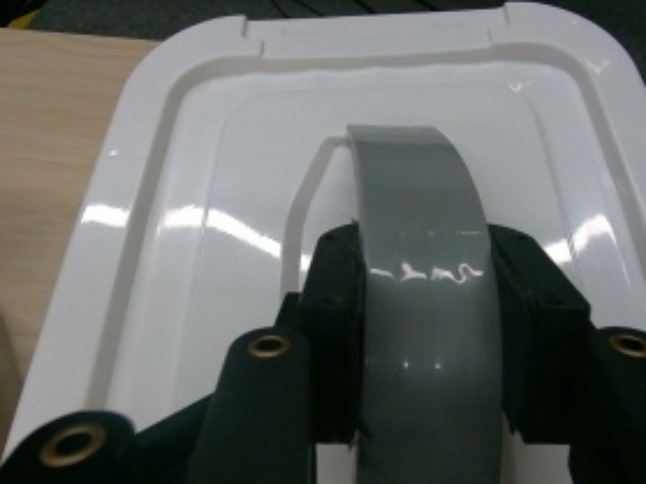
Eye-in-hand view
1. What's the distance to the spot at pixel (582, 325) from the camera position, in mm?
72
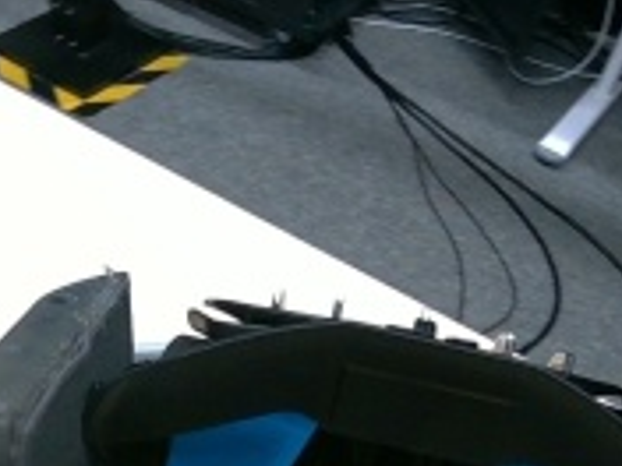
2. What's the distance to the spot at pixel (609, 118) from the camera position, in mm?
1858
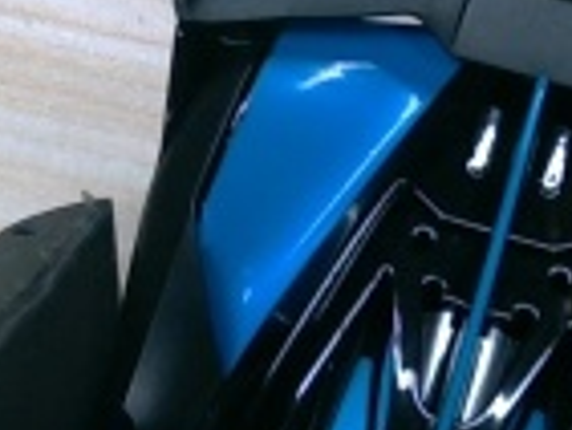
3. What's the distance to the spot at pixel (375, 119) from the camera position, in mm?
76
